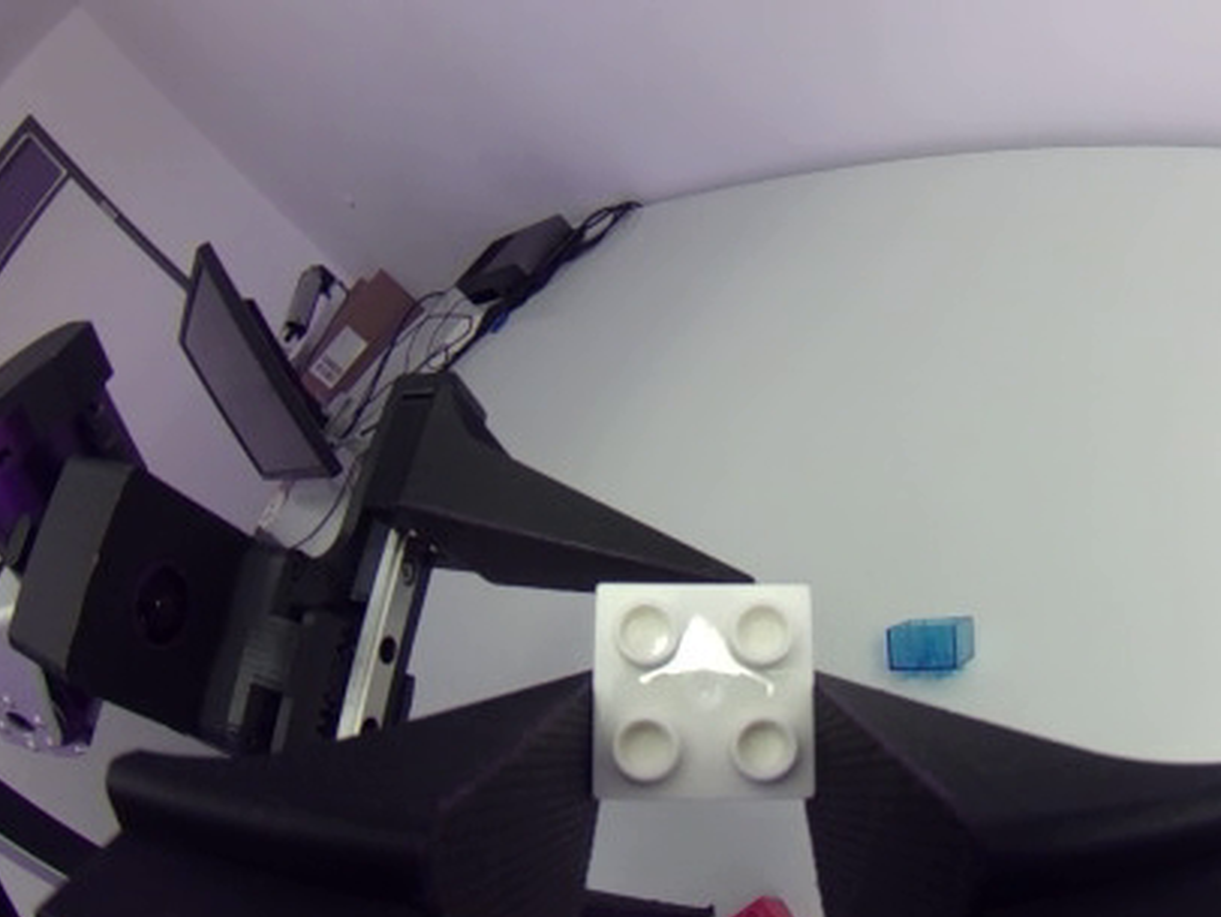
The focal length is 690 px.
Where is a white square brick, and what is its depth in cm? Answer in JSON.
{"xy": [702, 647], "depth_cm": 9.8}
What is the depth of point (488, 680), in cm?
48.1
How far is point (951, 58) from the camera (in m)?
0.470
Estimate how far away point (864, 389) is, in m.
0.433
